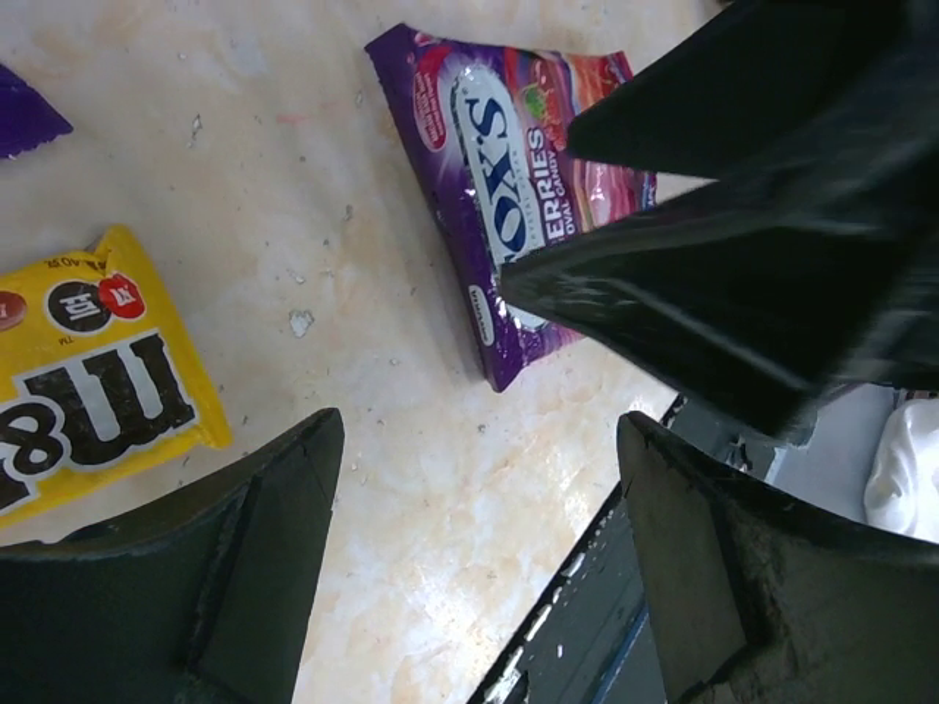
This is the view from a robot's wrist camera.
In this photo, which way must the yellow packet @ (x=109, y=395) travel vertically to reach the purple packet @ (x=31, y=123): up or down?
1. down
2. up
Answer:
2
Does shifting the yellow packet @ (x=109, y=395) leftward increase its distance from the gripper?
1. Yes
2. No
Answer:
1
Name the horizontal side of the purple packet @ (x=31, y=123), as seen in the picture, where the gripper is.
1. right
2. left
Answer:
1
